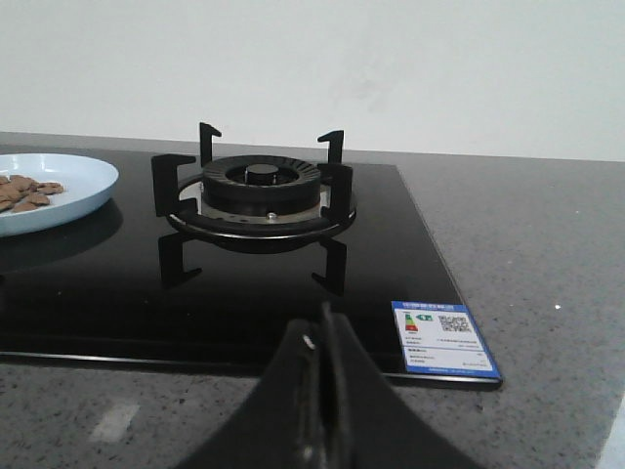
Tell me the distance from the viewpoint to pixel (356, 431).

6.9 cm.

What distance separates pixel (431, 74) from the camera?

68.5 cm.

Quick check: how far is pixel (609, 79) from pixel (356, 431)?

77.5 cm.

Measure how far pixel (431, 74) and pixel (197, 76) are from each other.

33.3 cm.

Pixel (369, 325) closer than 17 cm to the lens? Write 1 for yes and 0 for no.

0

